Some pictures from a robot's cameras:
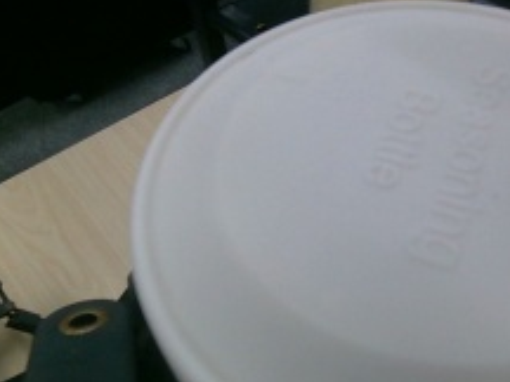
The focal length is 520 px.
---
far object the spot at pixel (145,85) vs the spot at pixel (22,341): spot at pixel (145,85)
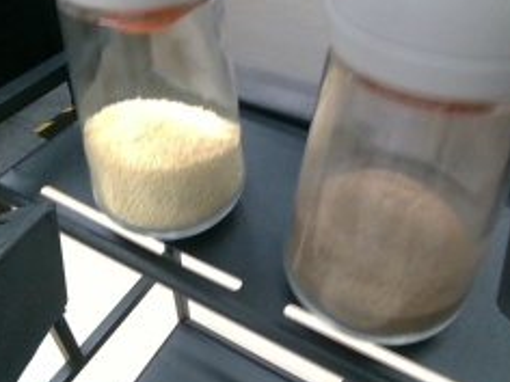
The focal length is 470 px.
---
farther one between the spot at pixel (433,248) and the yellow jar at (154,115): yellow jar at (154,115)
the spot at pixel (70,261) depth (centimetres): 56
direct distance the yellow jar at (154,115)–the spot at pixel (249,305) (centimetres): 8
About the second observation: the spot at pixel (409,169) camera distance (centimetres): 13
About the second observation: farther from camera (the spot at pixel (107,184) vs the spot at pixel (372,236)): spot at pixel (107,184)
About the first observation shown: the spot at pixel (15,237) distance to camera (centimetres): 59
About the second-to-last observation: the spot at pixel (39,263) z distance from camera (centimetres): 57
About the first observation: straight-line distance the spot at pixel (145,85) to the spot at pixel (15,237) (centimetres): 122
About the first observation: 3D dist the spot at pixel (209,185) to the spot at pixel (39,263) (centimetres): 53
